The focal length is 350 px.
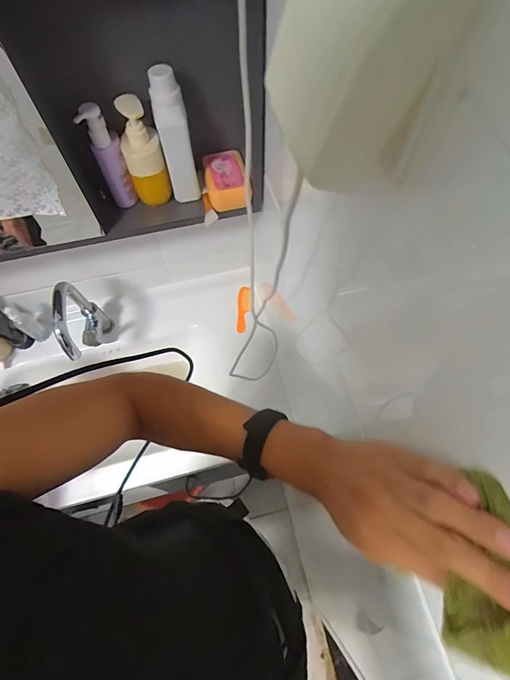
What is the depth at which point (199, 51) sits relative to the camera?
502mm

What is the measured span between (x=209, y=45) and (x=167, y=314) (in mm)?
572

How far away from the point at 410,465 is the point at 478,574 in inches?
2.70

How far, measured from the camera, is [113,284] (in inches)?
34.35

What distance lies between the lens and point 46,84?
0.564 meters

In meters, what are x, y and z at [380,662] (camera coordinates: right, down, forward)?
(0.434, 1.115, 1.228)

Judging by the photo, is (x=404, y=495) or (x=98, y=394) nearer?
(x=404, y=495)

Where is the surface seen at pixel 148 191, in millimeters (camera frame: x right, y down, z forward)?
(-178, -249, 596)

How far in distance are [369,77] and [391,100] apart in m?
0.019

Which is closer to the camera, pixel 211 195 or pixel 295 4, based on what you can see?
pixel 295 4

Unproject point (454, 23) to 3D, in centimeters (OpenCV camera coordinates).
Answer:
(7.7, -12.2, 13.7)

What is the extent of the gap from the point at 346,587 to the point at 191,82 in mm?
1623

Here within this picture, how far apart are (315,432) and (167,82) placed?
46.8 centimetres

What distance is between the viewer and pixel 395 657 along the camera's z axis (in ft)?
3.982

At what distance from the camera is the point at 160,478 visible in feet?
2.435

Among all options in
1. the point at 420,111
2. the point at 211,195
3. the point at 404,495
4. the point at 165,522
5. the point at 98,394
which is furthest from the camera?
the point at 211,195

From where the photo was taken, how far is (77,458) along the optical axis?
1.023 feet

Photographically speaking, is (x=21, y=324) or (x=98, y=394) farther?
(x=21, y=324)

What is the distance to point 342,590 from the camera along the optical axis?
1346 millimetres

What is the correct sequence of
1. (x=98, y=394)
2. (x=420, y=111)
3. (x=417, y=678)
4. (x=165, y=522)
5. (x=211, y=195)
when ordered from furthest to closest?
1. (x=417, y=678)
2. (x=211, y=195)
3. (x=165, y=522)
4. (x=98, y=394)
5. (x=420, y=111)

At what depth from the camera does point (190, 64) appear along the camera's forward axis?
20.39 inches

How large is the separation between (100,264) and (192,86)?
1.353 feet

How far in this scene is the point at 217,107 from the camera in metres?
0.674
